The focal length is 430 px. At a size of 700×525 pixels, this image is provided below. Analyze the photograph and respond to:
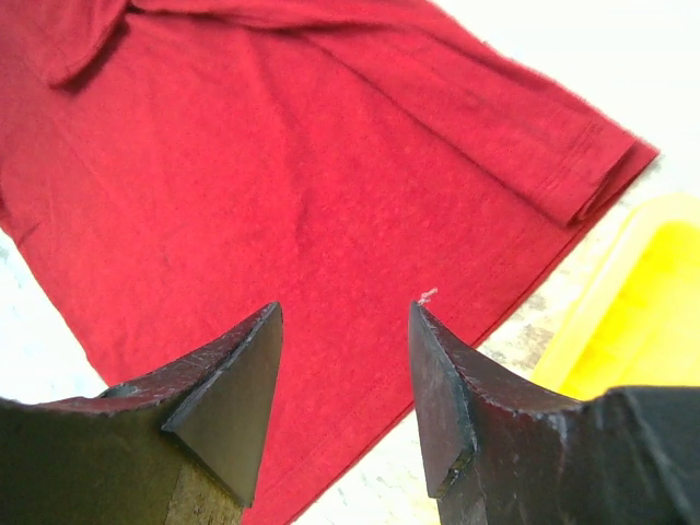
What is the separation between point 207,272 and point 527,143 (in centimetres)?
24.4

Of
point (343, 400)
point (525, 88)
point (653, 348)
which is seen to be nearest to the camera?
point (653, 348)

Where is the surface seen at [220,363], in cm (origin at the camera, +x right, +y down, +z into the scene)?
(-2.9, 2.2, 9.1)

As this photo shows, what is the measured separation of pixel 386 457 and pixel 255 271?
0.16m

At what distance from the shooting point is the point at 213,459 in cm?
8.1

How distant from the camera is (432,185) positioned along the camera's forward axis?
27.9 cm

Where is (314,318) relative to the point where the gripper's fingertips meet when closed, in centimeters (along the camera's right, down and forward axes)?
(-2.6, 2.3, 15.4)

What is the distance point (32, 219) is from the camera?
39.8cm

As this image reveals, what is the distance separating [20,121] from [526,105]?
1.491ft

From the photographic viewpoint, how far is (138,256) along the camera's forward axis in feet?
1.16

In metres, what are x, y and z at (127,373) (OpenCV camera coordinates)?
(-0.192, 0.094, 0.354)

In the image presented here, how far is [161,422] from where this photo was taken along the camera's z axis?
6.1 cm

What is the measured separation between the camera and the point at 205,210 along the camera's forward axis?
0.34 m

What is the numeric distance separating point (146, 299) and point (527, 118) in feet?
1.03

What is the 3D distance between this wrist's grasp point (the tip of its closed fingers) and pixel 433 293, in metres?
0.14

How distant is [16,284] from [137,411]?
1.494ft

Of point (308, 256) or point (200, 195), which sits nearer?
point (308, 256)

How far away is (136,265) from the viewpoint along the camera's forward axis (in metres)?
0.35

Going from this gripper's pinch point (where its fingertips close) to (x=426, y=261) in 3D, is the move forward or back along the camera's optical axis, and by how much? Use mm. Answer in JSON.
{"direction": "forward", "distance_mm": 130}

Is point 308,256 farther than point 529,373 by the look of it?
Yes

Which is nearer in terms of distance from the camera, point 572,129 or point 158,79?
point 572,129

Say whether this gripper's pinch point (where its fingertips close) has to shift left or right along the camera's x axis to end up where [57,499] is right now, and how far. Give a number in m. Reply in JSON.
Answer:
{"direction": "left", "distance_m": 0.027}

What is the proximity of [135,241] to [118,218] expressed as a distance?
0.03 meters

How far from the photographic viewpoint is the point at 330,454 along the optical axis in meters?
0.29

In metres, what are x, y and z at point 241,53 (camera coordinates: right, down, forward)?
(-0.091, -0.160, 0.330)

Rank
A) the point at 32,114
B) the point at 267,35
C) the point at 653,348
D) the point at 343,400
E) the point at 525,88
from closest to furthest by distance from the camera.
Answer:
the point at 653,348 → the point at 525,88 → the point at 343,400 → the point at 267,35 → the point at 32,114

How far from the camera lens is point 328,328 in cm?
29.9
